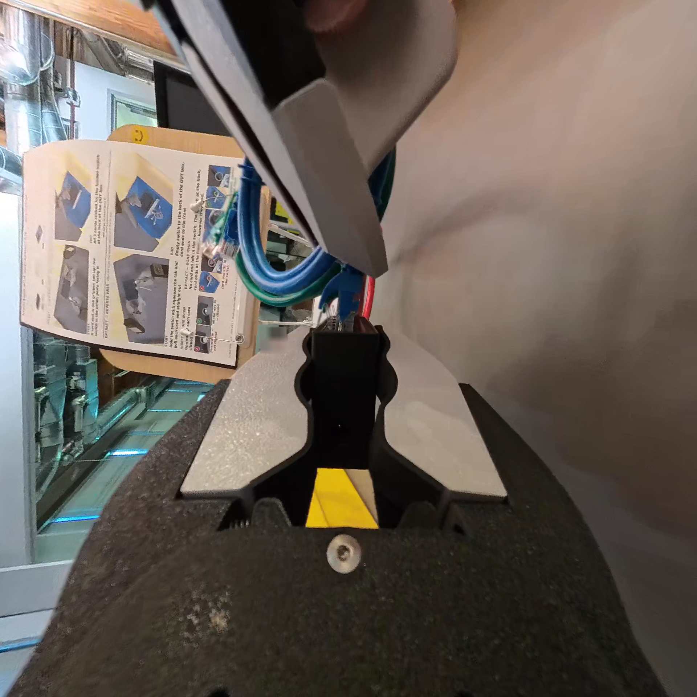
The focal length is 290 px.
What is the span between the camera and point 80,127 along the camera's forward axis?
3.05m

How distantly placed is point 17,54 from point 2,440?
2807mm

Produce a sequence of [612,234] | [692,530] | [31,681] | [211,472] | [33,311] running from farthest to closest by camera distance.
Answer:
[33,311] > [612,234] > [692,530] > [211,472] > [31,681]

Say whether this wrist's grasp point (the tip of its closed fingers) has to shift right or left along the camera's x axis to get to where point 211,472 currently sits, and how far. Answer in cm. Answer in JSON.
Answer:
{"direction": "left", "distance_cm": 3.0}

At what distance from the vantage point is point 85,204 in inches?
16.37

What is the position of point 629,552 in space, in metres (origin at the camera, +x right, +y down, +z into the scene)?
(0.101, 0.073, 0.105)

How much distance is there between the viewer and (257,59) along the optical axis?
5.7 cm

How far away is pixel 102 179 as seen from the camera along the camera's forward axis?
1.330ft

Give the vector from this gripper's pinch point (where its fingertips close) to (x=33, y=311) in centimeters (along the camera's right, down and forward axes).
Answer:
(-51.7, -5.3, 33.7)

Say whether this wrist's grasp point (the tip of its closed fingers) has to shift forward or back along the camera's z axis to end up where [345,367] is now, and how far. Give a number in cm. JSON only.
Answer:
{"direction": "back", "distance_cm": 3.9}

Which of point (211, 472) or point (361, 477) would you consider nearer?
point (211, 472)

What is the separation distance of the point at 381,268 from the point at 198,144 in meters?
0.44

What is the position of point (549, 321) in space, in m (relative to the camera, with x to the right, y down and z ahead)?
(0.097, -0.013, 0.140)

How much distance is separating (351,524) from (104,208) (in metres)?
0.52

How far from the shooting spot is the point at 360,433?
10.9cm

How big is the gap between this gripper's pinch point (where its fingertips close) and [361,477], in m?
0.24

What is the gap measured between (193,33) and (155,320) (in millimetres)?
432

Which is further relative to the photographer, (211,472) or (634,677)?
(211,472)

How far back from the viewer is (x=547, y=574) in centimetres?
5.1

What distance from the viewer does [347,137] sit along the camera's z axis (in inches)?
2.81

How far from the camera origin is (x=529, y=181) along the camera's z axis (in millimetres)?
157

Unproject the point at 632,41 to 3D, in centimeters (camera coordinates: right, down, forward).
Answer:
(11.5, -12.4, 11.8)

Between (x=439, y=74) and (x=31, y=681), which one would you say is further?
(x=439, y=74)

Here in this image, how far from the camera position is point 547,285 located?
0.14m

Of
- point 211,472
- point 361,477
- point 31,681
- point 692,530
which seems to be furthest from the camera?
point 361,477

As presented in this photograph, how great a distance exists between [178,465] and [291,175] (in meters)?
0.08

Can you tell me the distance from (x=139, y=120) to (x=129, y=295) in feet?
14.48
